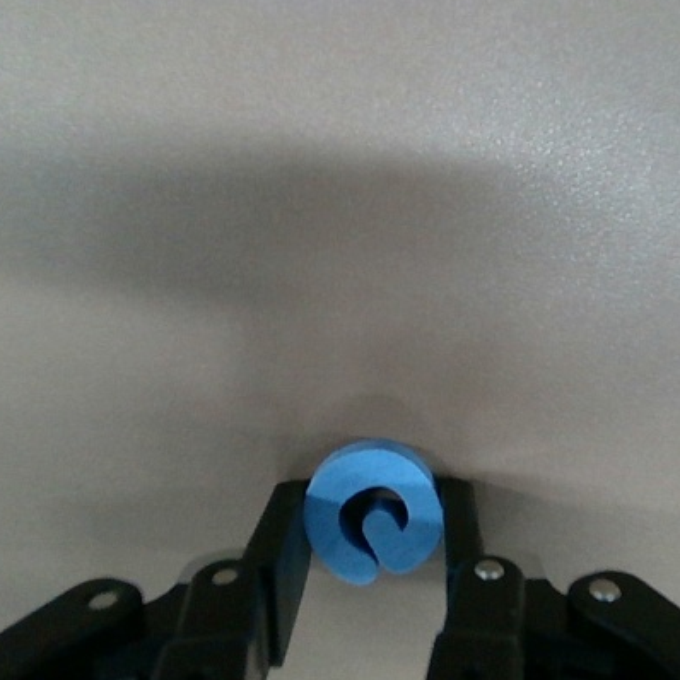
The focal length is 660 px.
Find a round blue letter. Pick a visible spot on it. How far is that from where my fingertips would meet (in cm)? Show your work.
Where the fingertips would meet: at (373, 516), depth ~ 16.4 cm
Round blue letter: at (369, 513), depth ~ 14.2 cm
Ahead = object depth - fingertip depth = 14.2 - 16.4 = -2.2 cm
Right of the fingertips ~ 0.1 cm
Down from the fingertips ~ -0.9 cm
Distance = sqrt(ahead**2 + right**2 + down**2) = sqrt((-2.2)**2 + 0.1**2 + (-0.9)**2) = 2.4 cm
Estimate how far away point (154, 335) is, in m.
0.151
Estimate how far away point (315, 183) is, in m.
0.146
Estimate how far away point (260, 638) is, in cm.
11.0
